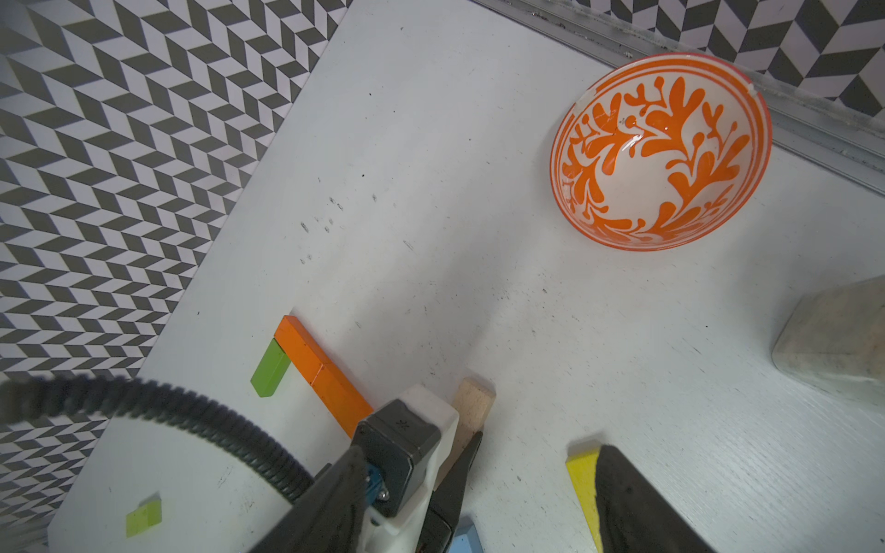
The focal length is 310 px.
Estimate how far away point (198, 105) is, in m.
0.406
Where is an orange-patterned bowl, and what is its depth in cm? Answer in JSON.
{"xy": [662, 144], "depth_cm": 22.9}
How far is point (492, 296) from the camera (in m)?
0.267
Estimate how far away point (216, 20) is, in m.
0.374
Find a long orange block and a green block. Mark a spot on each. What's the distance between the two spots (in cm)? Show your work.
Long orange block: at (345, 402), depth ≈ 30.3 cm
Green block: at (274, 361), depth ≈ 35.6 cm
Offset across the image ≈ 10.4 cm
Depth offset = 35.6 - 30.3 = 5.3 cm
Total distance = sqrt(offset across the image^2 + depth offset^2) = sqrt(10.4^2 + 5.3^2) = 11.7 cm
